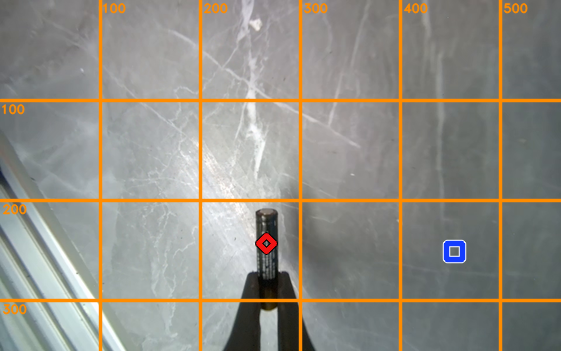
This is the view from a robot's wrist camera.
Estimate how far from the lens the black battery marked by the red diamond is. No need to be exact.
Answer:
The distance from the camera to the black battery marked by the red diamond comes out to 9 cm.
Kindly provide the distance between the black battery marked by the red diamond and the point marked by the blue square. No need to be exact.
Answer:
The vector from the black battery marked by the red diamond to the point marked by the blue square has a length of 11 cm.
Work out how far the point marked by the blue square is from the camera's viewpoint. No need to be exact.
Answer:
The point marked by the blue square sits 11 cm from the camera.
